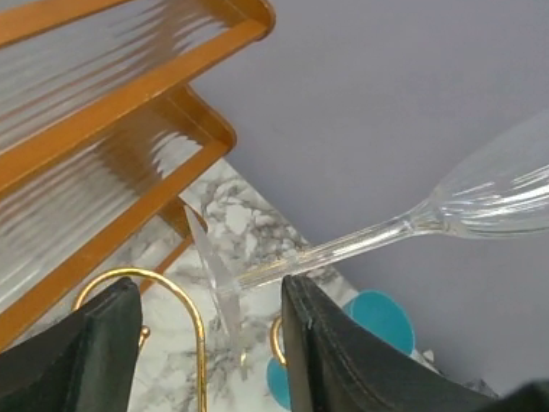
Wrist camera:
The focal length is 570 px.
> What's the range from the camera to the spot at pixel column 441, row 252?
It's roughly 82.1 cm from the lens.
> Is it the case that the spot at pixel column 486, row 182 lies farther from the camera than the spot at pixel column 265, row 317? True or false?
False
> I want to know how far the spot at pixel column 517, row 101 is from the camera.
68.3 cm.
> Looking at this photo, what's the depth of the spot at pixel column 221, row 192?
Around 81.3 cm.
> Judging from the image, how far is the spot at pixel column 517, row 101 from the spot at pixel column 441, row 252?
I'd say 23.8 cm.
